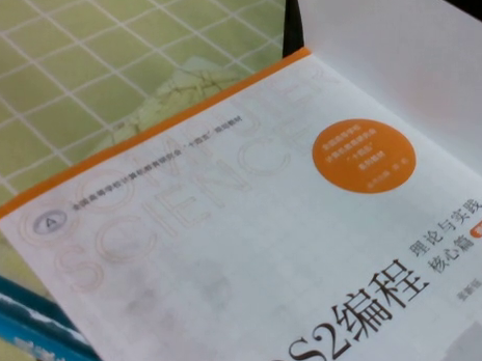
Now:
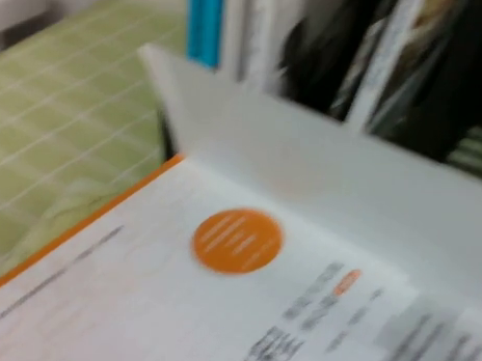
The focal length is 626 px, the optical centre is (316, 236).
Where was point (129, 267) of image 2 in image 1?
[242, 162]
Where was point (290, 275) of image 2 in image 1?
[417, 205]
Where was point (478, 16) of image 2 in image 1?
out of view
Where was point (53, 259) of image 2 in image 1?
[164, 139]
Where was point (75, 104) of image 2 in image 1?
out of view
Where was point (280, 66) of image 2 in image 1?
out of view
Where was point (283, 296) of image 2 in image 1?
[405, 227]
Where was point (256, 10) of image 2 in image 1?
out of view
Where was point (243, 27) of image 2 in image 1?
out of view
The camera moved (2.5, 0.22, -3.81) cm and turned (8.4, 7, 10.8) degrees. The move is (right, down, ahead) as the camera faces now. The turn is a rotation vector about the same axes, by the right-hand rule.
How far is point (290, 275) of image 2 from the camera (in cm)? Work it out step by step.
Match in image 1: (417, 205)
Lens distortion: small
Corrected for the turn = (417, 205) rotated by (-8.4, -7, -10.8) degrees = (341, 285)
Parallax in x = 341 - 290 = 51 px
Pixels from centre = 341 - 316 = 25 px
Depth = (focal length * move right - pixels from centre * move ahead) / parallax = (626 * 2.5 - 25 * (-3.81)) / 51 = (1565 - (-95.25)) / 51 = 1660.25 / 51 = 32.6 cm
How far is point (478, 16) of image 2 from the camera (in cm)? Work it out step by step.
Match in image 1: out of view, so can't triangulate
Depth: about 47.1 cm
